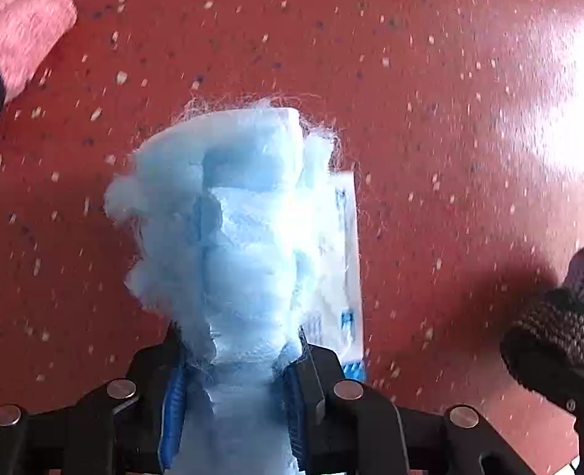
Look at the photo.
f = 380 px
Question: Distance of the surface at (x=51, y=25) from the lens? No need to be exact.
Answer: ~110 mm.

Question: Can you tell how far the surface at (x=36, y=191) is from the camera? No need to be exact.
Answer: ~131 mm.

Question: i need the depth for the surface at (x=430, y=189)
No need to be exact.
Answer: ~170 mm.

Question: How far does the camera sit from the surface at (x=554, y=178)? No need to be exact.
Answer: ~192 mm.

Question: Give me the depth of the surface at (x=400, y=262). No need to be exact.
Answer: ~170 mm.

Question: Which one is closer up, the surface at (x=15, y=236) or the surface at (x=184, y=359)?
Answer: The surface at (x=184, y=359).

